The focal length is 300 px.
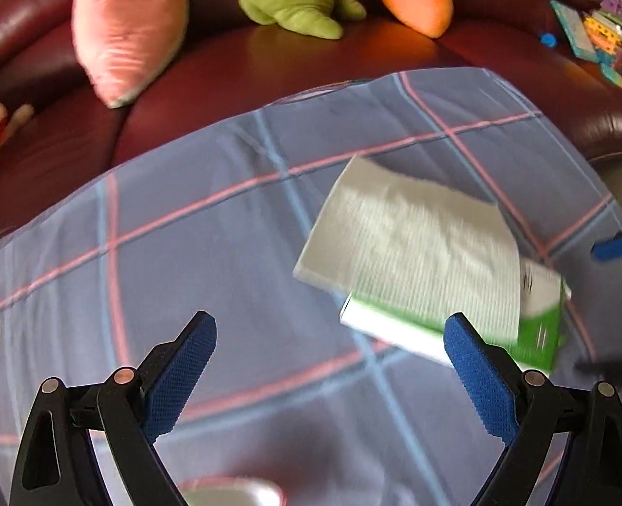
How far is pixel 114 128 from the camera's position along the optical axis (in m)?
0.397

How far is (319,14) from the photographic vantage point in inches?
15.97

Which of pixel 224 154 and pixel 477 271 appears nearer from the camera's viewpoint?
pixel 477 271

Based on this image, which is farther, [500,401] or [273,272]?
[273,272]

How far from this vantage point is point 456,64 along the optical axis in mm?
455

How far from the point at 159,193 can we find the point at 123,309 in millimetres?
104

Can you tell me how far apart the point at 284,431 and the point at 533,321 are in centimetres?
16.7

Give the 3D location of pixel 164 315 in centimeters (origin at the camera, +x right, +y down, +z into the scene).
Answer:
(-10.4, 4.5, 18.9)

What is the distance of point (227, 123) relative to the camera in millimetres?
263

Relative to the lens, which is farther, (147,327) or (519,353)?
(147,327)

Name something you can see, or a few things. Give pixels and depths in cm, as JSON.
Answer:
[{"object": "red sofa", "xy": [221, 83], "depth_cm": 39.5}]

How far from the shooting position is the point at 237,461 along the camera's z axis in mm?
147

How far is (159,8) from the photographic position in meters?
0.363

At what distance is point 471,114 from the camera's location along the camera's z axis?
272 millimetres

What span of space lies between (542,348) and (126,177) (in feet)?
1.204

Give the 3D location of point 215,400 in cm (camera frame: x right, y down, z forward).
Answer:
(-6.1, 9.4, 16.4)

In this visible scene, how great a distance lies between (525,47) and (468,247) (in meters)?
0.881

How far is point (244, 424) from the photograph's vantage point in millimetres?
158
